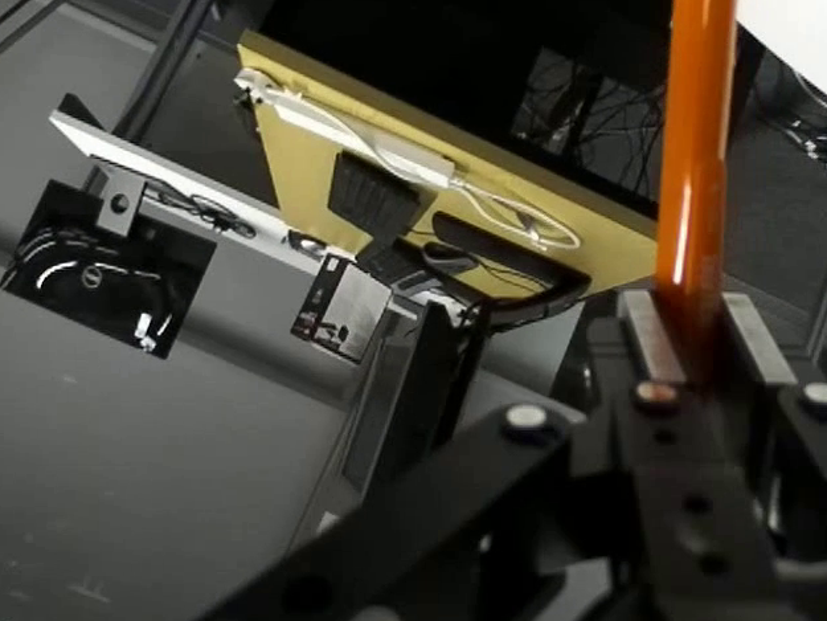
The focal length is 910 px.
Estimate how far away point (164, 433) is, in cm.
355.0
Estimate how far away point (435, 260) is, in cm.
165.5
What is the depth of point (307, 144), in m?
1.337
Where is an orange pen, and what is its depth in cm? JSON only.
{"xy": [704, 58], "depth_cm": 15.4}
